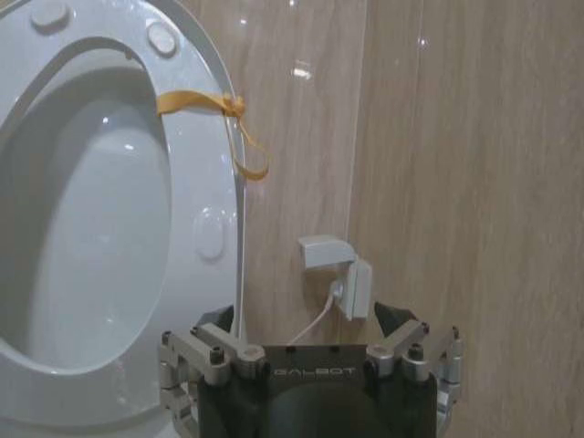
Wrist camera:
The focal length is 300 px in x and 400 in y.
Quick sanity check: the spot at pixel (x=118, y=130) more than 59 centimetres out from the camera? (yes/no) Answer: no
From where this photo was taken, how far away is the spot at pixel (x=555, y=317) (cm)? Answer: 30.4 centimetres
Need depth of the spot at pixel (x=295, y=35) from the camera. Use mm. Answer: 728 millimetres
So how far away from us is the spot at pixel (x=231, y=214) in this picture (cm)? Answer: 34.3 centimetres
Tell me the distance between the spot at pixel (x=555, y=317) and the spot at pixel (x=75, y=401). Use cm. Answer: 51.9 centimetres
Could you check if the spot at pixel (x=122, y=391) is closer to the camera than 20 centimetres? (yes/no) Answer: no
